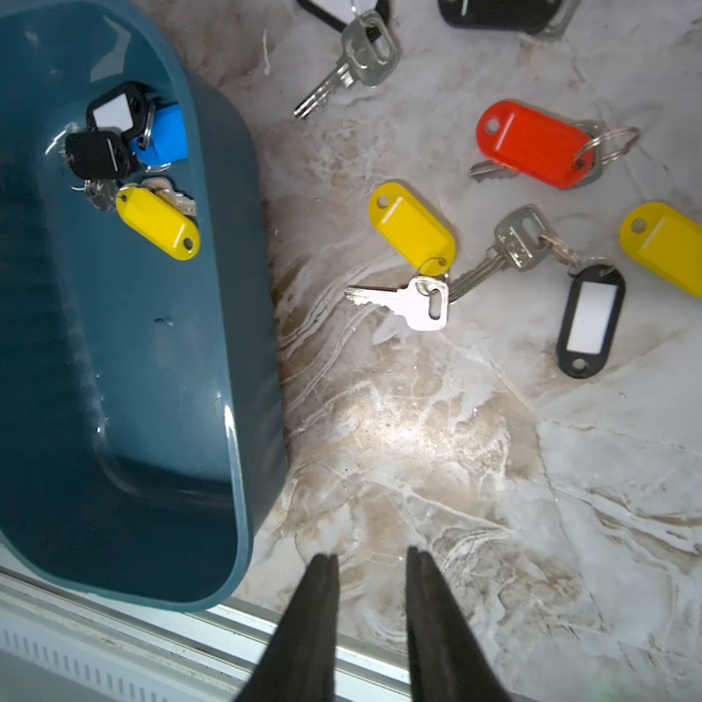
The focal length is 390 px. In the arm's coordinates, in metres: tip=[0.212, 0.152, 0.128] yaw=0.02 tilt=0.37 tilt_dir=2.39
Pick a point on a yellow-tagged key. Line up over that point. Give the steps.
Yellow-tagged key: pixel (664, 240)
Where the gripper would land: (437, 406)
Gap right in the image ~ 0.091 m
Gap up in the image ~ 0.077 m
Image right, in the arm's axes = (cos(yaw), sin(yaw)) = (cos(0.02), sin(0.02)) = (1.000, 0.020)
Image up, in the arm's axes = (-sin(yaw), cos(yaw)) = (-0.020, 1.000)
Move = gap right * image right + gap up * image up = 0.091 * (1.000, 0.020) + 0.077 * (-0.020, 1.000) = (0.089, 0.079) m
Goal = tip + move = (0.212, 0.152) + (0.089, 0.079) = (0.301, 0.231) m
Distance to move = sqrt(0.089**2 + 0.079**2) = 0.119 m
Lined up already (within 0.02 m)? 0.119 >= 0.02, so no
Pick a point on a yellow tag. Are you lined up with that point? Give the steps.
Yellow tag: pixel (145, 210)
Where the gripper would land: (437, 406)
Gap right in the image ~ -0.155 m
Gap up in the image ~ 0.092 m
Image right, in the arm's axes = (cos(yaw), sin(yaw)) = (cos(0.02), sin(0.02)) = (1.000, 0.020)
Image up, in the arm's axes = (-sin(yaw), cos(yaw)) = (-0.020, 1.000)
Move = gap right * image right + gap up * image up = -0.155 * (1.000, 0.020) + 0.092 * (-0.020, 1.000) = (-0.157, 0.089) m
Goal = tip + move = (0.212, 0.152) + (-0.157, 0.089) = (0.055, 0.241) m
Distance to move = sqrt((-0.157)**2 + 0.089**2) = 0.180 m
Lined up (within 0.02 m)? 0.180 >= 0.02, so no
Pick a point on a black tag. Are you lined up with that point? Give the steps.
Black tag: pixel (598, 288)
Where the gripper would land: (437, 406)
Gap right in the image ~ 0.068 m
Gap up in the image ~ 0.058 m
Image right, in the arm's axes = (cos(yaw), sin(yaw)) = (cos(0.02), sin(0.02)) = (1.000, 0.020)
Image up, in the arm's axes = (-sin(yaw), cos(yaw)) = (-0.020, 1.000)
Move = gap right * image right + gap up * image up = 0.068 * (1.000, 0.020) + 0.058 * (-0.020, 1.000) = (0.067, 0.059) m
Goal = tip + move = (0.212, 0.152) + (0.067, 0.059) = (0.279, 0.211) m
Distance to move = sqrt(0.067**2 + 0.059**2) = 0.089 m
Lined up (within 0.02 m)? 0.089 >= 0.02, so no
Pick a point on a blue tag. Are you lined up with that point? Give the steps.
Blue tag: pixel (165, 150)
Where the gripper would land: (437, 406)
Gap right in the image ~ -0.141 m
Gap up in the image ~ 0.120 m
Image right, in the arm's axes = (cos(yaw), sin(yaw)) = (cos(0.02), sin(0.02)) = (1.000, 0.020)
Image up, in the arm's axes = (-sin(yaw), cos(yaw)) = (-0.020, 1.000)
Move = gap right * image right + gap up * image up = -0.141 * (1.000, 0.020) + 0.120 * (-0.020, 1.000) = (-0.143, 0.117) m
Goal = tip + move = (0.212, 0.152) + (-0.143, 0.117) = (0.069, 0.269) m
Distance to move = sqrt((-0.143)**2 + 0.117**2) = 0.185 m
Lined up (within 0.02 m)? 0.185 >= 0.02, so no
